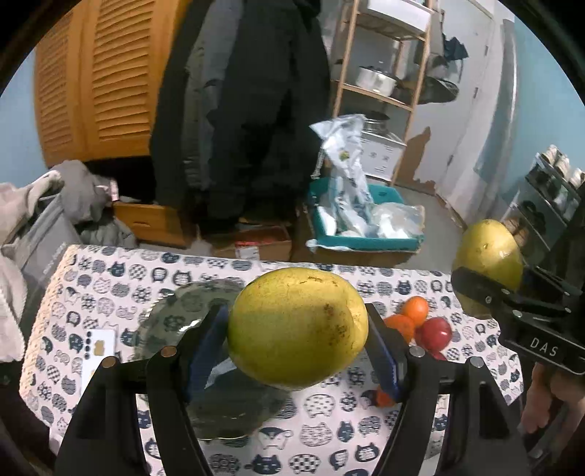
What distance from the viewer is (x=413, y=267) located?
106.1cm

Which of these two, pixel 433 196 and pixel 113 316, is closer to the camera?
pixel 113 316

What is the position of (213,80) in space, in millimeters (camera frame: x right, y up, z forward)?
(-177, 380, 384)

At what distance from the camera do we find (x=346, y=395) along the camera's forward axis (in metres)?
0.269

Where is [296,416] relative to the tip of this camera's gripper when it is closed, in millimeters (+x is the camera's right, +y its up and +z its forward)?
(8, -199, 114)

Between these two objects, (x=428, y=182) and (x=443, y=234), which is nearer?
(x=443, y=234)

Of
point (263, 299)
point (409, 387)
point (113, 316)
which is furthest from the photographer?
point (113, 316)

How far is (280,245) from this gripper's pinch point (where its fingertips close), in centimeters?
65.3

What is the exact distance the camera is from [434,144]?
1407 mm

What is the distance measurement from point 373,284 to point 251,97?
1.580 ft

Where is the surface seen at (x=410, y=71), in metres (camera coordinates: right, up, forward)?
(0.559, 0.817, 0.691)

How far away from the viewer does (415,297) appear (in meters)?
0.375

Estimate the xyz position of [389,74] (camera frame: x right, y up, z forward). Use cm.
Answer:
(35.8, 62.2, 57.5)

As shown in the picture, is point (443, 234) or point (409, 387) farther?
point (443, 234)

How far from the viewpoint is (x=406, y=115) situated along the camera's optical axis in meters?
0.881

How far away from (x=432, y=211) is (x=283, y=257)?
4.639 ft

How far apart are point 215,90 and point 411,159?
1646 millimetres

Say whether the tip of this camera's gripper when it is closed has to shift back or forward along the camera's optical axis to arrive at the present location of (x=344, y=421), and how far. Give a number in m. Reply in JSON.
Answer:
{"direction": "forward", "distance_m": 0.107}

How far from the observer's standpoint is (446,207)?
160.0 centimetres

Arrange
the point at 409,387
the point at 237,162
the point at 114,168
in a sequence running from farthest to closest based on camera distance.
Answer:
the point at 114,168
the point at 237,162
the point at 409,387

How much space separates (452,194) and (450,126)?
595 mm

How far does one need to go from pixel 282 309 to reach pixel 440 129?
1949 millimetres

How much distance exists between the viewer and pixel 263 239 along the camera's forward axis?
2.713 feet

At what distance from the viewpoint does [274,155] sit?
1.968 ft

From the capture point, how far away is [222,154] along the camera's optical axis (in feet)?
1.565

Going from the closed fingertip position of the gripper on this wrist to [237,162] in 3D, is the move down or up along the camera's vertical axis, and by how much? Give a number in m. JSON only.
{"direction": "up", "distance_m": 0.238}
